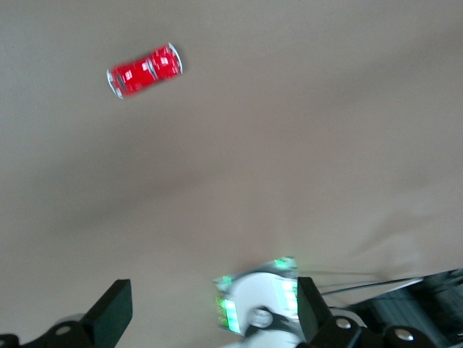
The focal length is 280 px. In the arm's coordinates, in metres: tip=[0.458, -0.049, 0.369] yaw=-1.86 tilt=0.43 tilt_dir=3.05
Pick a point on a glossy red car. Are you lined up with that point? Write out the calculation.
Glossy red car: pixel (129, 77)
Where the gripper would land: (207, 112)
Offset right in the image ~ -0.117 m
Offset up in the image ~ 0.063 m
Image right, in the arm's axes = (cos(yaw), sin(yaw)) = (cos(-1.86), sin(-1.86)) = (-0.285, -0.958)
Image up, in the arm's axes = (-sin(yaw), cos(yaw)) = (0.958, -0.285)
Move = offset right * image right + offset up * image up = -0.117 * (-0.285, -0.958) + 0.063 * (0.958, -0.285) = (0.094, 0.094) m
Target = tip + move = (0.458, -0.049) + (0.094, 0.094) = (0.552, 0.045) m
Distance to move = sqrt(0.094**2 + 0.094**2) = 0.133 m
Lined up (within 0.02 m)? 0.133 >= 0.02, so no
